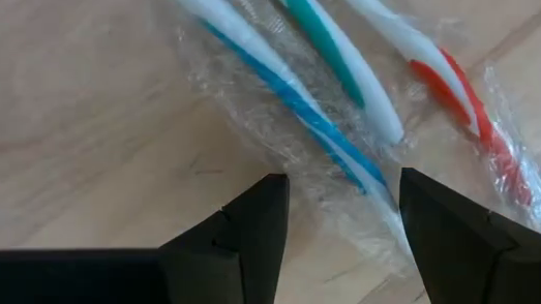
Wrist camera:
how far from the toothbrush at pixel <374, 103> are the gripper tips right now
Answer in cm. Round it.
approx. 3 cm

